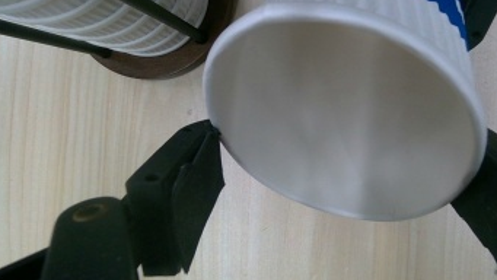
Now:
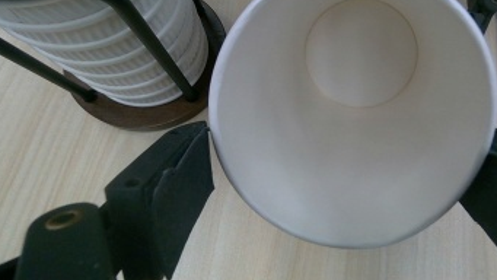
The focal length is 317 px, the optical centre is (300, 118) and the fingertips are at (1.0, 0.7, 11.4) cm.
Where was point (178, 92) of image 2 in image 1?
[185, 37]
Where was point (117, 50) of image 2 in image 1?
[102, 12]
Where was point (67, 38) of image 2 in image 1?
[46, 12]
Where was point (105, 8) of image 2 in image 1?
out of view
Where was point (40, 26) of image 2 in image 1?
[13, 6]
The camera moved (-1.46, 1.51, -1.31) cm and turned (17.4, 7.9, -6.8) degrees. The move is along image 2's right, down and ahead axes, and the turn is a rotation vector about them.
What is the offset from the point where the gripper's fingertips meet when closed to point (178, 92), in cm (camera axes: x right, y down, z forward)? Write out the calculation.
In image 1: (185, 37)
Lens distortion: small
With the camera's turn undone = (185, 37) rotated by (-17.4, -7.9, 6.8) degrees = (143, 117)
Parallax in x = 143 - 178 = -35 px
Pixels from centre = 143 - 300 = -157 px
Depth = (focal length * move right - pixels from centre * move ahead) / parallax = (317 * (-1.46) - (-157) * (-1.31)) / (-35) = (-462.82 - 205.67) / (-35) = -668.49 / (-35) = 19.1 cm
Right of the camera = (x - centre x) * depth / focal length = (178 - 300) * 19.1 / 317 = -7.4 cm
Down from the camera = (y - centre y) * depth / focal length = (92 - 118) * 19.1 / 317 = -1.6 cm
From the fingertips = (right, down, depth) - fingertips = (-7.4, -1.6, 19.1) - (1.0, 0.7, 11.4) = (-8.4, -2.3, 7.7) cm
If I closed now, would that point be between the fingertips? no
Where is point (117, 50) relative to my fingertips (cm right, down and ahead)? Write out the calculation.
In image 1: (102, 12)
Lens distortion: small
With the camera's turn undone = (102, 12) rotated by (-17.4, -7.9, 6.8) degrees = (61, 81)
Parallax in x = 61 - 117 = -56 px
Pixels from centre = 61 - 300 = -239 px
Depth = (focal length * move right - pixels from centre * move ahead) / parallax = (317 * (-1.46) - (-239) * (-1.31)) / (-56) = (-462.82 - 313.09) / (-56) = -775.91 / (-56) = 13.9 cm
Right of the camera = (x - centre x) * depth / focal length = (117 - 300) * 13.9 / 317 = -8.0 cm
Down from the camera = (y - centre y) * depth / focal length = (50 - 118) * 13.9 / 317 = -3.0 cm
From the fingertips = (right, down, depth) - fingertips = (-8.0, -3.0, 13.9) - (1.0, 0.7, 11.4) = (-9.0, -3.7, 2.5) cm
If I closed now, would that point be between the fingertips? no
